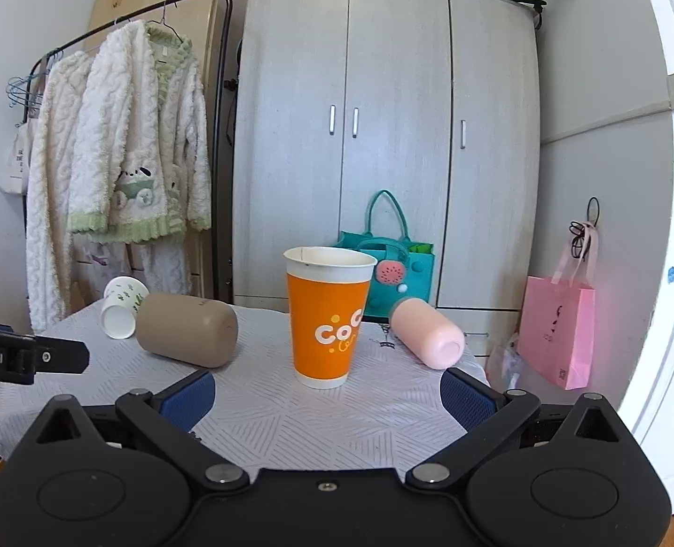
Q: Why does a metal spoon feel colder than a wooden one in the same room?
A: Metal conducts heat away from your hand faster than wood does.
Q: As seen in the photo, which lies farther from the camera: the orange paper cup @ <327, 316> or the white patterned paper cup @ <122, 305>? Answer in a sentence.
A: The white patterned paper cup is further away.
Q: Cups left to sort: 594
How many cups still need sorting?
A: 594 cups
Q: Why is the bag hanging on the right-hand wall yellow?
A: It's pink, not yellow.
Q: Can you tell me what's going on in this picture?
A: A black gripper faces a cloth-covered table with several cups on it, with a pale wardrobe, hanging clothes and bags behind.
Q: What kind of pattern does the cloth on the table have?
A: It has thin lines forming a geometric pattern.
